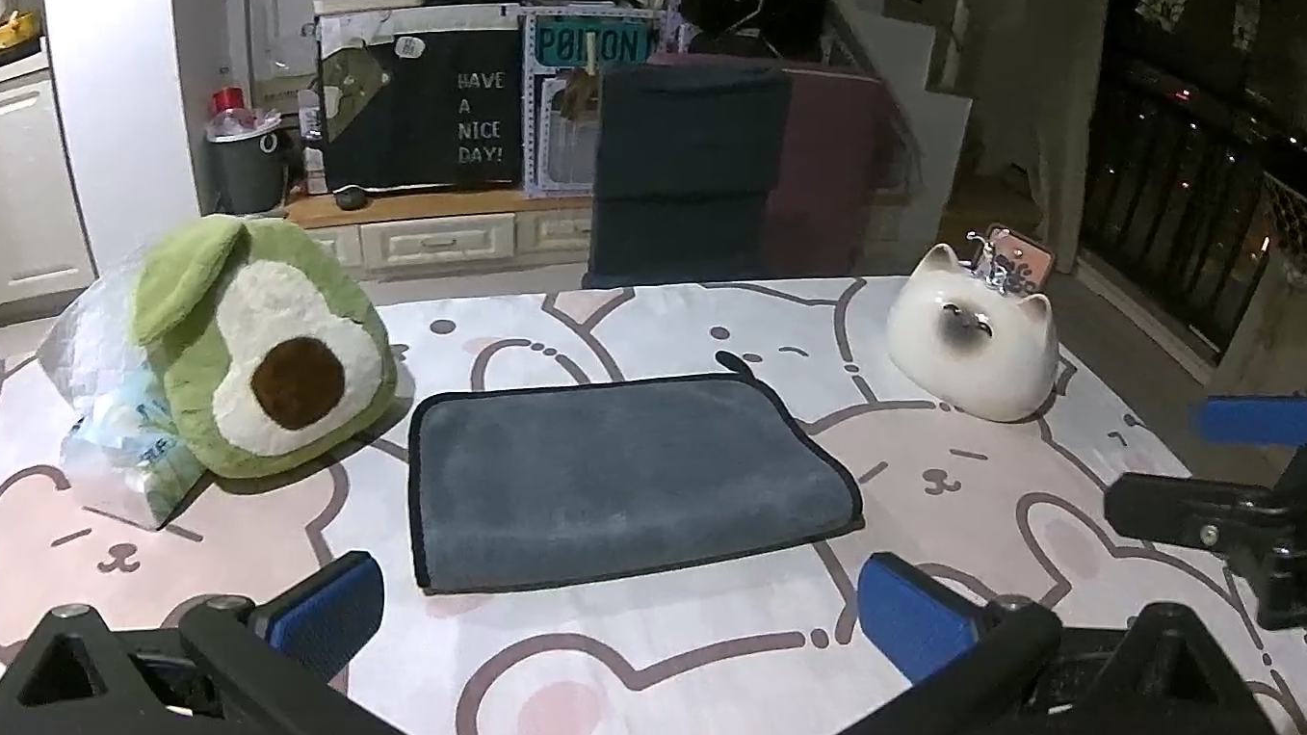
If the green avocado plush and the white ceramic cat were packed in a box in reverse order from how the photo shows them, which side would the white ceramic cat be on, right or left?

Left.

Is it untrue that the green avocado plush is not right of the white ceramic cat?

No.

